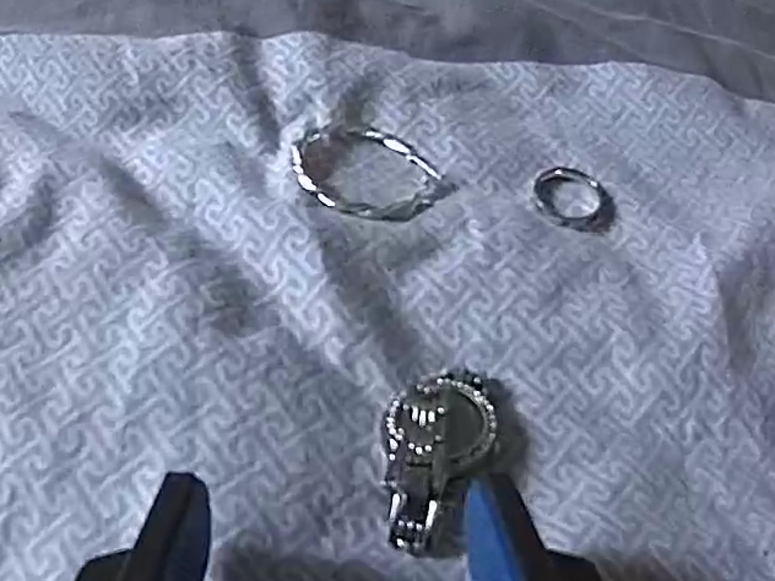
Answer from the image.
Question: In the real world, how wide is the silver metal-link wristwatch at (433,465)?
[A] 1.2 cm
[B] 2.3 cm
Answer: [B] 2.3 cm

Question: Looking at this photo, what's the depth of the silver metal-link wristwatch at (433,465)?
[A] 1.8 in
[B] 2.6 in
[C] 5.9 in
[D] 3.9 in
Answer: [C] 5.9 in

